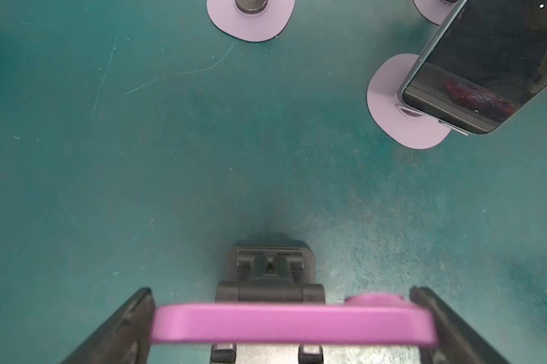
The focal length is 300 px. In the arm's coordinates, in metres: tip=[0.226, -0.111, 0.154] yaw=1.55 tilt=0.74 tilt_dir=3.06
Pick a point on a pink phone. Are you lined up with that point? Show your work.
Pink phone: at (293, 325)
Spot straight below the gripper: (282, 307)
Error right in the picture ≈ 0.000 m
Error up in the picture ≈ 0.004 m
Picture right, in the arm's axes = (cos(yaw), sin(yaw)) = (cos(1.55), sin(1.55)) = (0.021, 1.000)
Picture up, in the arm's axes = (-sin(yaw), cos(yaw)) = (-1.000, 0.021)
Move = error right × picture right + error up × picture up = 0.000 × (0.021, 1.000) + 0.004 × (-1.000, 0.021) = (-0.004, 0.000) m
Target = tip + move = (0.226, -0.111) + (-0.004, 0.000) = (0.222, -0.111) m
Length of the move = √((-0.004)² + 0.000²) = 0.004 m
Lined up (within 0.02 m)? 0.004 < 0.02, so yes
